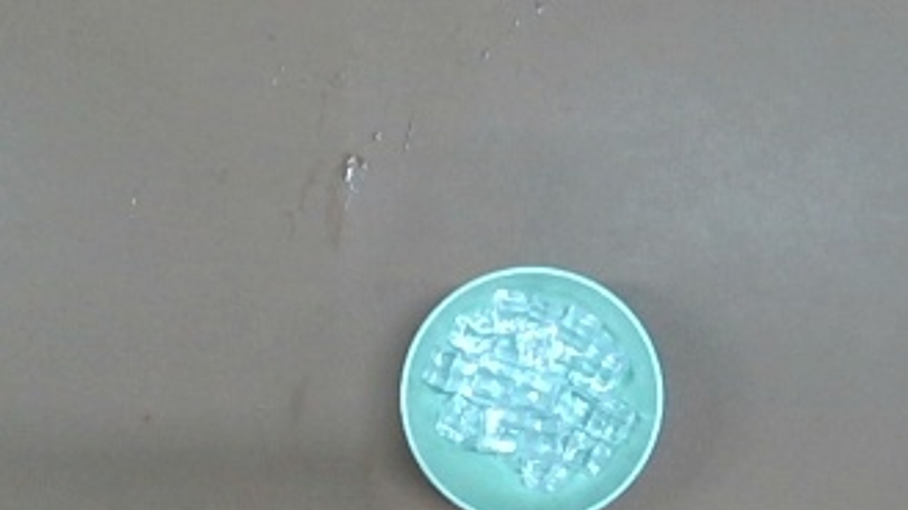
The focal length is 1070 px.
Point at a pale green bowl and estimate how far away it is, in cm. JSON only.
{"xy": [476, 481], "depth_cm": 58.0}
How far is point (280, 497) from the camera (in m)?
0.611
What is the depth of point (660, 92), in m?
0.581
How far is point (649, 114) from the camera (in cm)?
58.3
